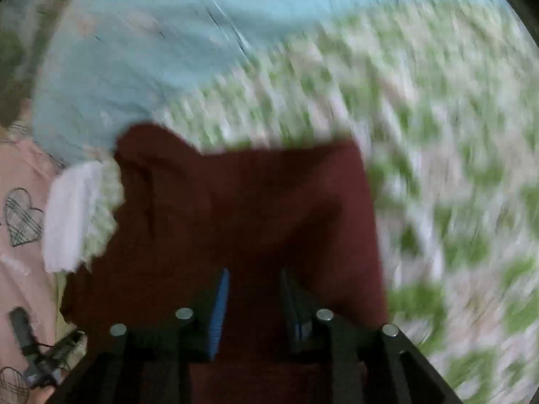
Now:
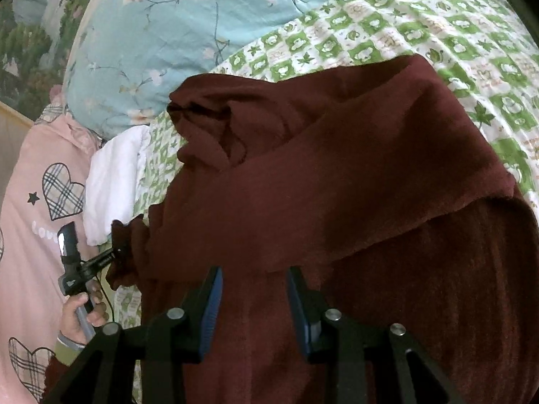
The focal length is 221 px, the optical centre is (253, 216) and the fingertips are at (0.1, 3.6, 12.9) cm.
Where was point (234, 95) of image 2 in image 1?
[161, 162]
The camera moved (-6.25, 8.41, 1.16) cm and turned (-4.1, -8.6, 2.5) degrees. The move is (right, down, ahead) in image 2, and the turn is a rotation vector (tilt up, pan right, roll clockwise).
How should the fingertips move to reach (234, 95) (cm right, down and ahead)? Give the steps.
In image 1: (161, 162)
Lens distortion: too large to triangulate
Depth ≈ 28.9 cm
Right of the camera ≈ -2.7 cm
Down from the camera ≈ -17.7 cm
Offset = (right, down, depth) - fingertips = (-2.7, -17.7, 28.9) - (0.1, 3.6, 12.9) = (-2.8, -21.3, 16.0) cm
Is that point where the fingertips would close? no
